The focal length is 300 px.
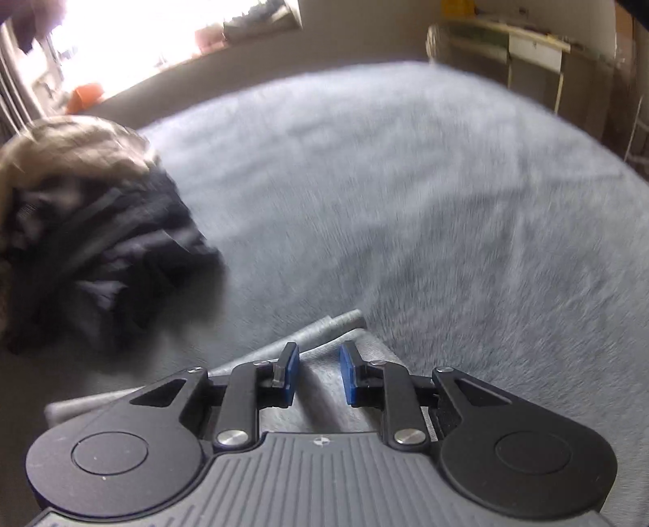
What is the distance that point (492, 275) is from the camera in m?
0.204

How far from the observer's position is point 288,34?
105.9 centimetres

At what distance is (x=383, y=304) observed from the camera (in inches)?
8.10

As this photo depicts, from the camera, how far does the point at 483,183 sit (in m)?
0.276

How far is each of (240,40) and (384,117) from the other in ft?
3.883

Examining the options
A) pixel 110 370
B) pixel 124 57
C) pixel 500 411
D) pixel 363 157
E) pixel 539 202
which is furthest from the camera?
pixel 124 57

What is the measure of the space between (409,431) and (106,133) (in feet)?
1.696

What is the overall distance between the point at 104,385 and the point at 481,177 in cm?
41.2

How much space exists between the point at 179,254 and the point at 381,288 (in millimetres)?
162

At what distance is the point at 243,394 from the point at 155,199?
0.313 metres

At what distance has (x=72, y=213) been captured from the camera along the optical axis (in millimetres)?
242

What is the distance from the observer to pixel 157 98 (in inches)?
43.37

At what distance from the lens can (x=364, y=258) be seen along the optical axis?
0.233 metres

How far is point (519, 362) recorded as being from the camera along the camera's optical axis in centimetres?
16.0

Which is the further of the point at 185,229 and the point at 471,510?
the point at 185,229

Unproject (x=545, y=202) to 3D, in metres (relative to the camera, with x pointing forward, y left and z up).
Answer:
(0.246, -0.234, 0.079)

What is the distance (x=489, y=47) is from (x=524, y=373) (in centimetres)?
141.8

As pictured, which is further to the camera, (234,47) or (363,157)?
(234,47)

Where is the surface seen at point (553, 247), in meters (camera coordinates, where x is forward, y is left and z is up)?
(0.209, -0.205, 0.027)

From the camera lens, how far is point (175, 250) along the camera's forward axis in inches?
8.83

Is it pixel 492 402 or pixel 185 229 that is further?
pixel 185 229

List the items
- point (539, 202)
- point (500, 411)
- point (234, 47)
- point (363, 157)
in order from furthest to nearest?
point (234, 47), point (363, 157), point (539, 202), point (500, 411)

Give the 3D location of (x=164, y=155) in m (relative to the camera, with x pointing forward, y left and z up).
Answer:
(0.477, 0.294, 0.230)
